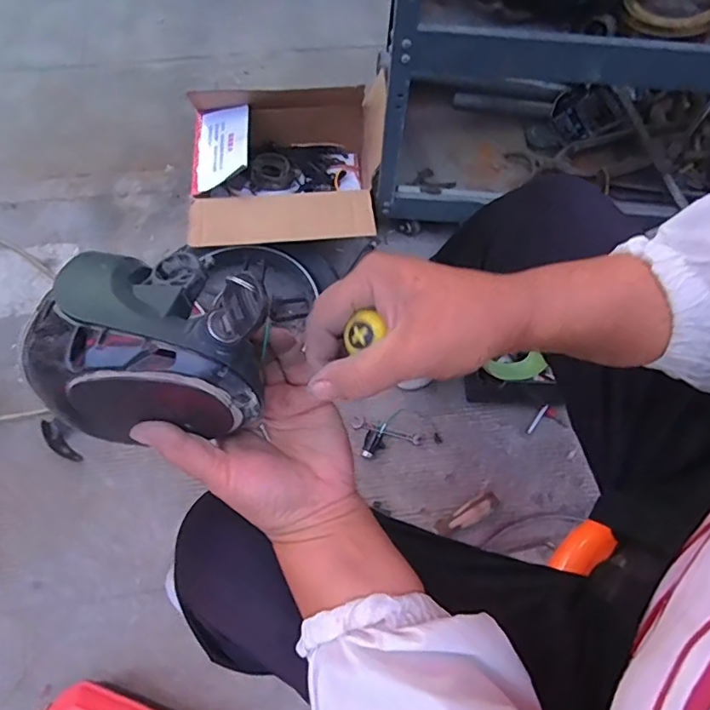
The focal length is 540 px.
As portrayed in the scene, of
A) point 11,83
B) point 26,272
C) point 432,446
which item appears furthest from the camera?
point 11,83

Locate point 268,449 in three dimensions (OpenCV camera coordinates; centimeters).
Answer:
(-5.5, 6.0, 34.0)

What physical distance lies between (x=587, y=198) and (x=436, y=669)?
48.9 cm

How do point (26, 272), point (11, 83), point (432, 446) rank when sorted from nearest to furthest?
point (432, 446) → point (26, 272) → point (11, 83)

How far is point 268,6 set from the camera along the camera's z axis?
1.363 m

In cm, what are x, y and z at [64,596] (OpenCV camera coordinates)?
(-44.3, 36.8, 82.0)

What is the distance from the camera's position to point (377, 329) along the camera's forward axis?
0.295 meters

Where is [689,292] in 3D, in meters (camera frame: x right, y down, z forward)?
(0.171, -0.032, 0.275)

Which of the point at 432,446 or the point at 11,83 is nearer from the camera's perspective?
the point at 432,446

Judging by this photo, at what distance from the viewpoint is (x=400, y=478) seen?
0.894m

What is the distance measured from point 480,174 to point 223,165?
515 mm

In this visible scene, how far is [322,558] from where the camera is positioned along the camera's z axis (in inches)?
12.73

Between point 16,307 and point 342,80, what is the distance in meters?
0.878

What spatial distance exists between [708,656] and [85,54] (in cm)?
160.8

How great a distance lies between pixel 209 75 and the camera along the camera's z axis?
1.287 metres

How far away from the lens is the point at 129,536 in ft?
2.820

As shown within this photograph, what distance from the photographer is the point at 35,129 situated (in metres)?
1.209

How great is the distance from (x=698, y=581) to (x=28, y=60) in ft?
5.474

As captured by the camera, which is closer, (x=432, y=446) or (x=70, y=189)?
(x=432, y=446)

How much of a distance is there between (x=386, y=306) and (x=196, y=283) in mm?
120

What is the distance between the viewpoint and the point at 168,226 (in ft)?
3.663

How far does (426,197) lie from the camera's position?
1.010 m

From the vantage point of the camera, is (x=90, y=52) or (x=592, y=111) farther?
(x=90, y=52)
